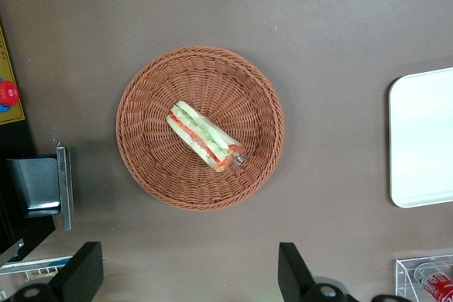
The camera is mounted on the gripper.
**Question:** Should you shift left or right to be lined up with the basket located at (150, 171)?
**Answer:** left

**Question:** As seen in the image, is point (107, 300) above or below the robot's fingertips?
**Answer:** Below

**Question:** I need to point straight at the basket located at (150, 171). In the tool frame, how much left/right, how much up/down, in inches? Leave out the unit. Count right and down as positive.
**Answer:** -4.2, 2.1

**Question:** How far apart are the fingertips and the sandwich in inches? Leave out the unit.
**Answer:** 12.8

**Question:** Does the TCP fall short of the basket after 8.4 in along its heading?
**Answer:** Yep

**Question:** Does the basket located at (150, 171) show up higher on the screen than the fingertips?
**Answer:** Yep

